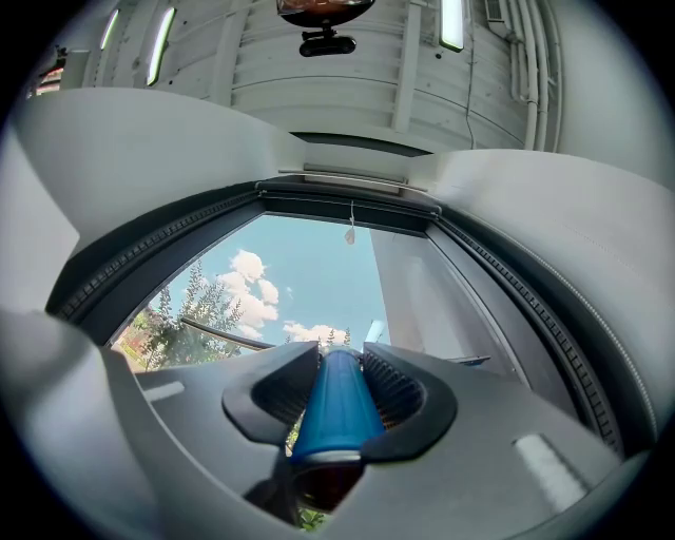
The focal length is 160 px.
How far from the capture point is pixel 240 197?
0.414 metres

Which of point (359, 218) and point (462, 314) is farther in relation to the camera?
point (359, 218)

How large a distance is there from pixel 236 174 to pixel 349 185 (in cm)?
87.0

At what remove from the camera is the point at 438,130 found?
103.3 centimetres

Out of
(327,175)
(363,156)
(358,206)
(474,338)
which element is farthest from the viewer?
(363,156)

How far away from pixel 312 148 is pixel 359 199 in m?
0.859

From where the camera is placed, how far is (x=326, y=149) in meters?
1.002

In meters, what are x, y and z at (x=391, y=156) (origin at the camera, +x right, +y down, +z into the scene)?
(0.366, -0.807, 1.002)

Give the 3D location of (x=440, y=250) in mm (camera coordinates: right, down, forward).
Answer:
(313, -52, 457)

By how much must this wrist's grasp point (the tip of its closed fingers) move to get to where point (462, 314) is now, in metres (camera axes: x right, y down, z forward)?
(0.303, 0.065, 0.221)

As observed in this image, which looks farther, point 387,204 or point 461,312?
point 387,204

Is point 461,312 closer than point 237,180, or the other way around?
point 461,312

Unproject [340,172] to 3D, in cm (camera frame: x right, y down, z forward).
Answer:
(-1.2, -67.8, 104.6)

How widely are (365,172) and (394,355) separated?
1.223 meters

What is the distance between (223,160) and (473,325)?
0.769m

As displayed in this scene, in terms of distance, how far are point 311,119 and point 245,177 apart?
97.1 cm

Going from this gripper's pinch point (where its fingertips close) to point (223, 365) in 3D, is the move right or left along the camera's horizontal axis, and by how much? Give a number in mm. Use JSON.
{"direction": "left", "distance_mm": 42}

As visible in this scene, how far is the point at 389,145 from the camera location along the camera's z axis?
105.6cm

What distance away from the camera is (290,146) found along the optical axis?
28.85 inches

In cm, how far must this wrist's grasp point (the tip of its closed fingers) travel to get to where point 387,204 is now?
50.4

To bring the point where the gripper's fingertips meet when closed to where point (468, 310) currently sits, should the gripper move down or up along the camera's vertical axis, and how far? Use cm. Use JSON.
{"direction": "down", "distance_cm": 5.1}

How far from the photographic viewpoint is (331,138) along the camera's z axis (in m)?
1.071

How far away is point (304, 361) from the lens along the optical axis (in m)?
0.080

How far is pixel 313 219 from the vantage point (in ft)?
1.921

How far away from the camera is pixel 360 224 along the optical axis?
0.577 metres

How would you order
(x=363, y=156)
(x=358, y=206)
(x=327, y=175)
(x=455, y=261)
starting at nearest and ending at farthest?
(x=455, y=261), (x=358, y=206), (x=327, y=175), (x=363, y=156)

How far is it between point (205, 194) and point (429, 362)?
51.4 centimetres
